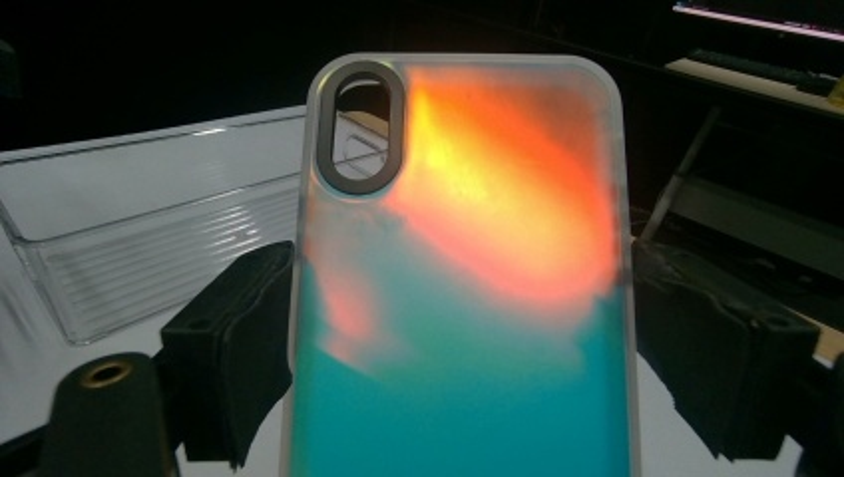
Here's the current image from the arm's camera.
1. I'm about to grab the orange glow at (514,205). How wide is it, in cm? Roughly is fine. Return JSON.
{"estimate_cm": 4}
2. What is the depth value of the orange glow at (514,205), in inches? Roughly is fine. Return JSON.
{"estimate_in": 3}
